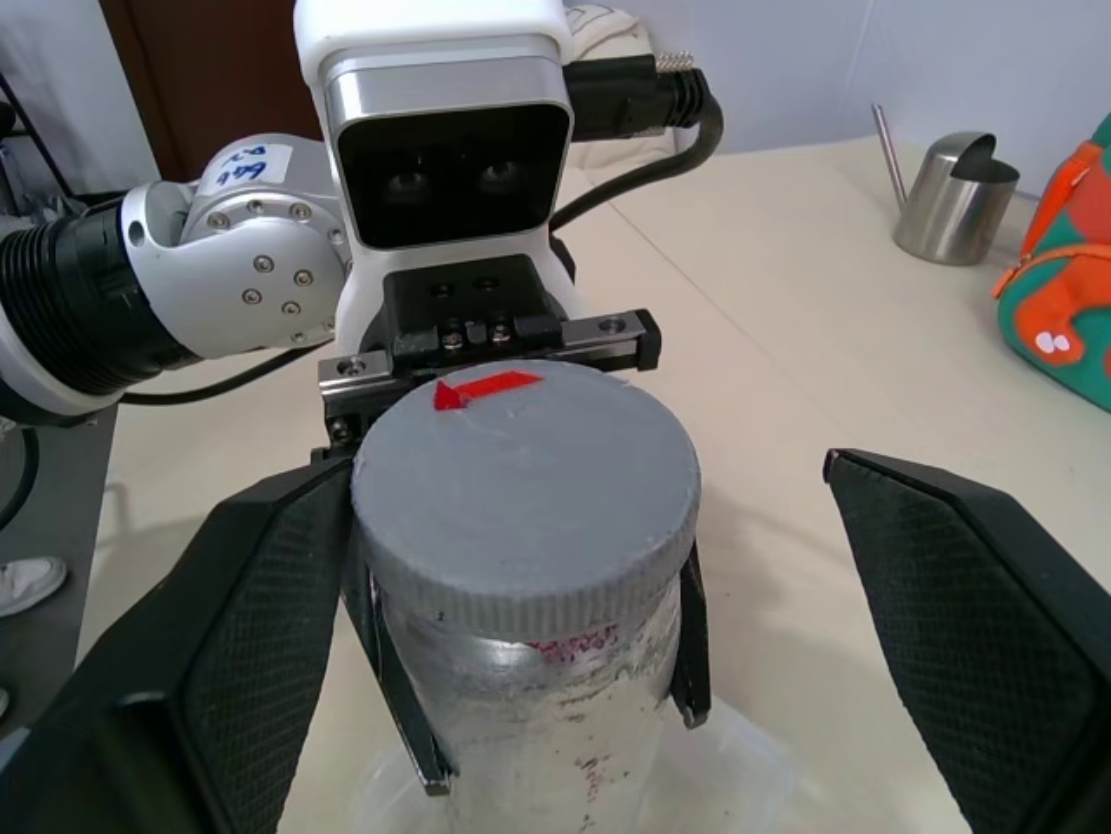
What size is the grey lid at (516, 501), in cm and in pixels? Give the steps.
Actual span ≈ 4.7 cm
Endpoints: (353, 501), (698, 501)
Span in the image = 698 − 353 = 345 px
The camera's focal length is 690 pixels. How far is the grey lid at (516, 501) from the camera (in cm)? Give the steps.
Depth = focal length × actual span ÷ span in the image = 690 × 4.7 ÷ 345 = 9.4 cm
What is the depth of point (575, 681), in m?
0.093
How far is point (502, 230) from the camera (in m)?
0.158
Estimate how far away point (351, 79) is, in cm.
11.2
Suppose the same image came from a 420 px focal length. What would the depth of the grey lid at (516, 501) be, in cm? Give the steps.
Depth = focal length × actual span ÷ span in the image = 420 × 4.7 ÷ 345 = 5.7 cm
